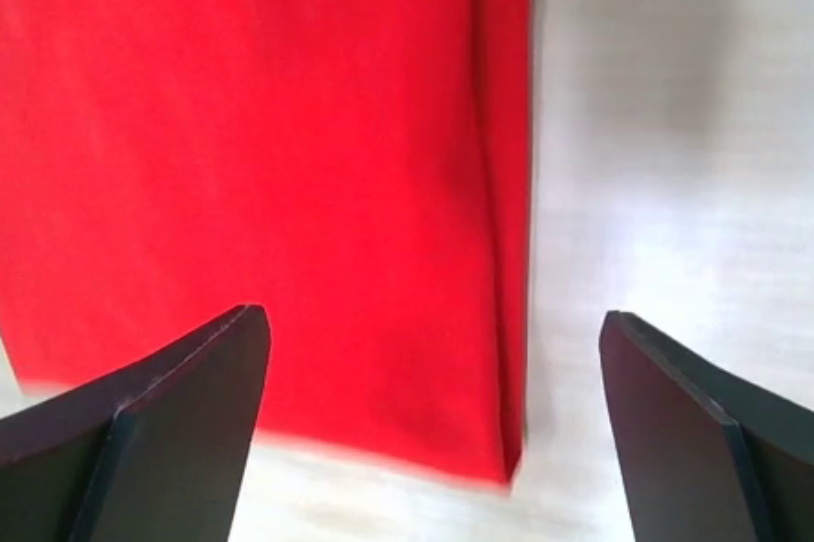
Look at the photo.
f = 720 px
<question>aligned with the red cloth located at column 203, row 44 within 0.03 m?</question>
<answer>no</answer>
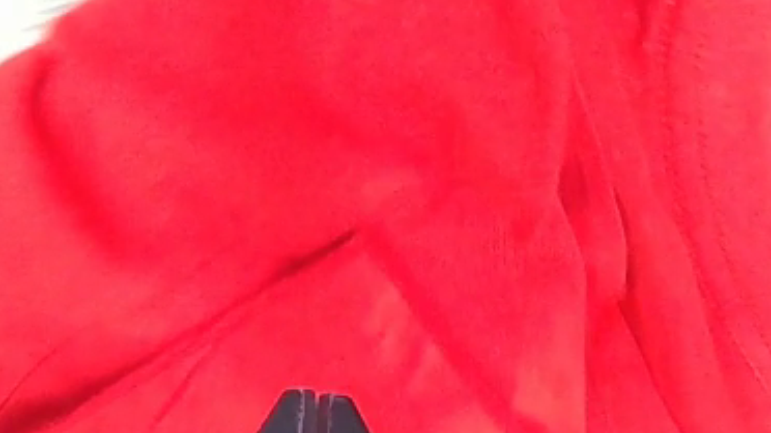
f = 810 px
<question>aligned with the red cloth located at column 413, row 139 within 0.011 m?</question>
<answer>no</answer>
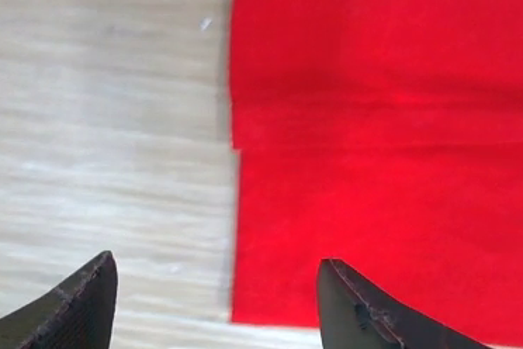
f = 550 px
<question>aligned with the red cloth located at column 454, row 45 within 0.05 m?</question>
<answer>no</answer>
